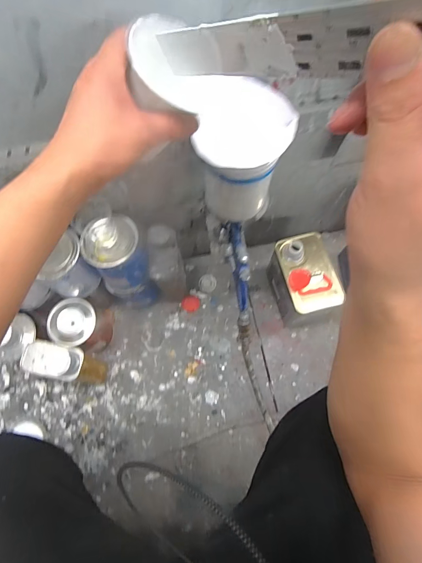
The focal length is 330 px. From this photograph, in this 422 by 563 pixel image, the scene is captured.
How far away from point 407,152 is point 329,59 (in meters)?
0.065

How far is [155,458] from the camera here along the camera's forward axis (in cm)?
72.5

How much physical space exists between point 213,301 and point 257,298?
4.55 inches

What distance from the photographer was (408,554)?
24.0cm

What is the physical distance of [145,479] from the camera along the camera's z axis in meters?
0.710

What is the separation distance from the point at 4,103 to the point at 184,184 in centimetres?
29.3

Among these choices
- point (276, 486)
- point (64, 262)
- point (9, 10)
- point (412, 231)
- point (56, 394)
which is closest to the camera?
point (412, 231)

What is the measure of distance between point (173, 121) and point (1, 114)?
27.5cm

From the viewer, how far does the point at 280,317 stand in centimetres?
83.3

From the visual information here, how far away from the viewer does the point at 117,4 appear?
32.4 cm

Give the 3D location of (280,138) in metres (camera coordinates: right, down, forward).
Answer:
(0.075, -0.154, 0.353)

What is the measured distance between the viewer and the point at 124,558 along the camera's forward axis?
42.1cm

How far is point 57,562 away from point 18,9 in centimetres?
63.9

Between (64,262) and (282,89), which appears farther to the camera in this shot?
(64,262)

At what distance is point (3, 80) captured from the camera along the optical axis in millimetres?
373

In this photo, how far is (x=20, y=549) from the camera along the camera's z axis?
42.3 centimetres

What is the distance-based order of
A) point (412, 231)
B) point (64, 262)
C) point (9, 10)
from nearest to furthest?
1. point (412, 231)
2. point (9, 10)
3. point (64, 262)

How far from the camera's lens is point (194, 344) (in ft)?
2.674

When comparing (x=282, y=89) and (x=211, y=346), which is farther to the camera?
(x=211, y=346)

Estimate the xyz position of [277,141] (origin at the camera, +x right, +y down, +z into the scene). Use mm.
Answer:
(72, -150, 354)

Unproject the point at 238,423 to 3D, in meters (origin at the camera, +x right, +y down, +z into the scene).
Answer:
(0.064, 0.326, 0.751)

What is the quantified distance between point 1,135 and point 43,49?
0.141 m

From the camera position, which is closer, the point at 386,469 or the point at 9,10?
the point at 386,469
